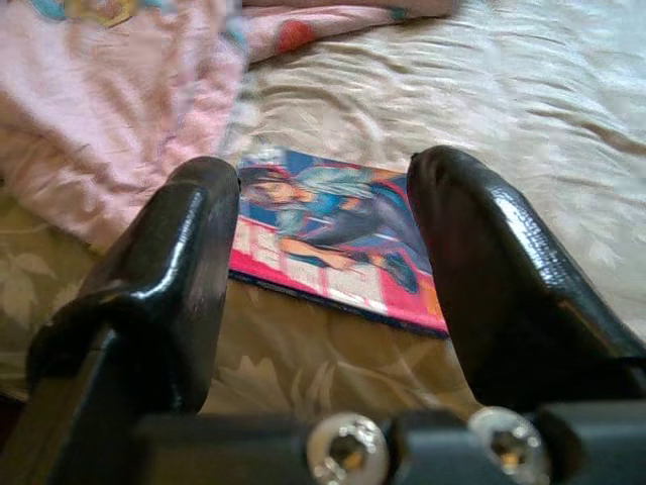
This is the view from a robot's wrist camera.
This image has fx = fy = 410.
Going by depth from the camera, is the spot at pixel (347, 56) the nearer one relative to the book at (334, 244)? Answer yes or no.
no
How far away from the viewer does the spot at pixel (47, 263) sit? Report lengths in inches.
Around 11.9 in.
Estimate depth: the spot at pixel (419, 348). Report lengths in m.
It's roughly 0.279 m from the lens.
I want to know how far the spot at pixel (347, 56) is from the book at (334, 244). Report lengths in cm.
It's about 31.4 cm.
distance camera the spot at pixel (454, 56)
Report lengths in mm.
Roughly 542 mm.
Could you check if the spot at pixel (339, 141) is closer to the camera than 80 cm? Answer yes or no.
yes
